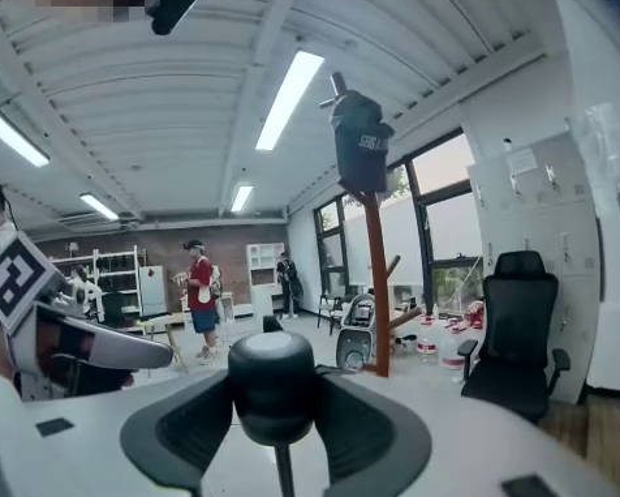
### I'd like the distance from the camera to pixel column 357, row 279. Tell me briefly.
3.82 m.

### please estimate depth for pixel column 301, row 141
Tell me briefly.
I'd estimate 2.68 m.

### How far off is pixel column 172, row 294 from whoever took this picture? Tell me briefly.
Around 4.01 m.

